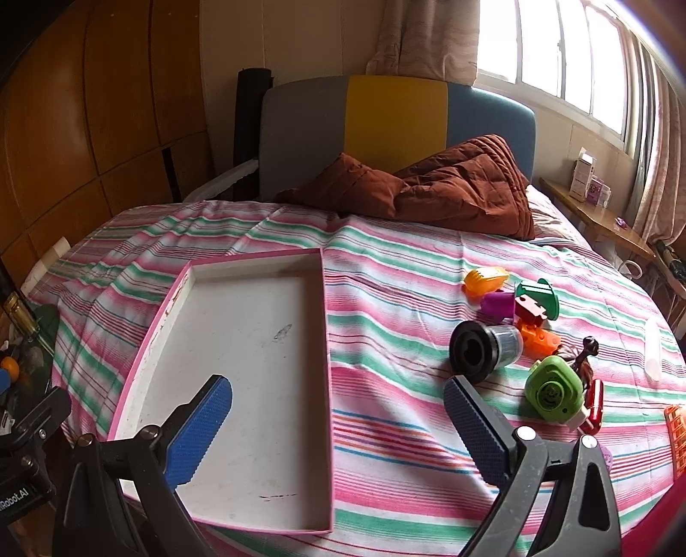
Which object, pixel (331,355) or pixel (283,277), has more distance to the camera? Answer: pixel (283,277)
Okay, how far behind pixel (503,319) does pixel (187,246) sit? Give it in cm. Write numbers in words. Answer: fifteen centimetres
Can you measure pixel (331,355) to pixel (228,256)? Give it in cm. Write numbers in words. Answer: twenty centimetres
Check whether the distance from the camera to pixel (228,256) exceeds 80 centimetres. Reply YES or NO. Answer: NO
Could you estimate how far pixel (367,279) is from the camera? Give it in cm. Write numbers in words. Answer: thirty-two centimetres
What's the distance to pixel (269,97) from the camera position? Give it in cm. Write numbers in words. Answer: eighty-five centimetres
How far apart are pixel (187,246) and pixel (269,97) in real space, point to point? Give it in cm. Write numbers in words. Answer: eighty-seven centimetres
